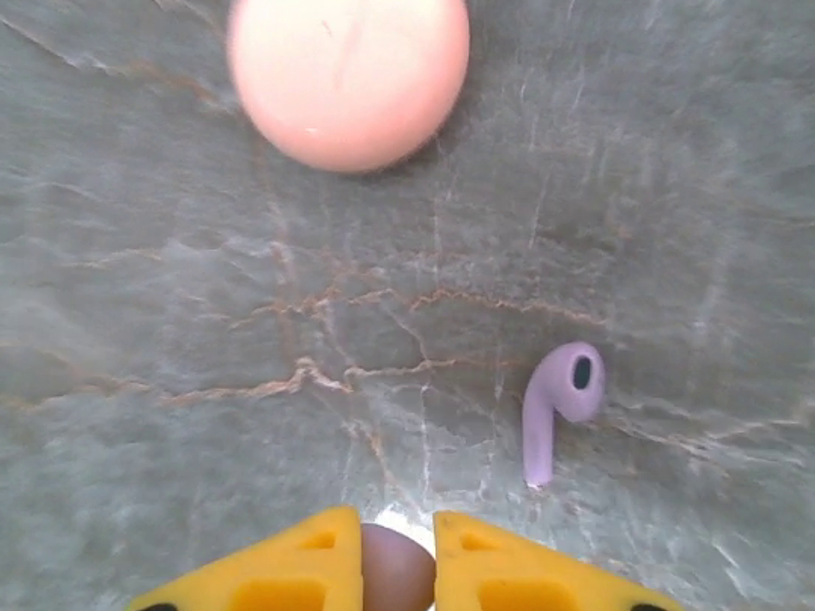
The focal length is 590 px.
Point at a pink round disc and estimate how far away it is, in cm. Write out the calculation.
Pixel: (348, 58)
Endpoints: (229, 66), (467, 66)
Size in the image = 467 - 229 = 238 px
Real size ≈ 4.9 cm
Depth = focal length × real size / size in the image = 590 × 4.9 / 238 = 12.1 cm
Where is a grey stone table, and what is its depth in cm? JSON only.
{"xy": [96, 232], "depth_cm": 15.3}
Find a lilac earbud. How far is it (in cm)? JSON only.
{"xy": [396, 576], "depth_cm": 8.5}
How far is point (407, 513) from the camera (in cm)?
13.7
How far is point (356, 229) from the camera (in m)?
0.134
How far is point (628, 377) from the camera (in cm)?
12.2
